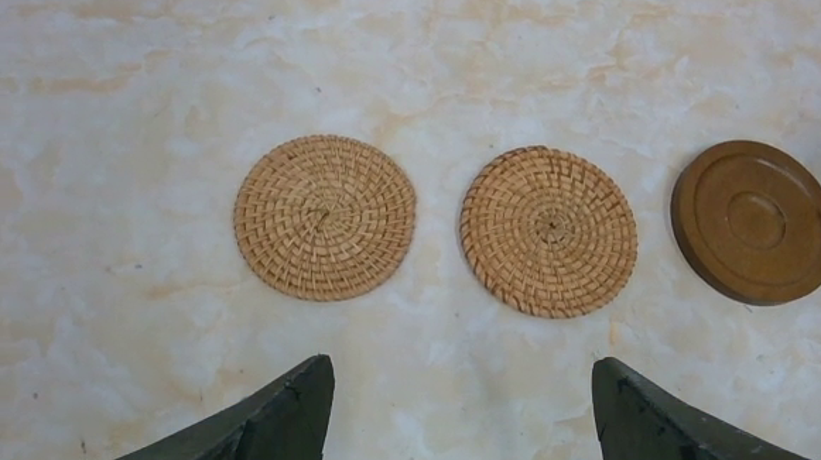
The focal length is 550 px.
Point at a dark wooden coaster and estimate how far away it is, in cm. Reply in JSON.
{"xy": [755, 226], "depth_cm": 34.6}
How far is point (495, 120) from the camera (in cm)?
34.4
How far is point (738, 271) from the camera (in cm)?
33.2
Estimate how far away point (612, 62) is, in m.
0.37
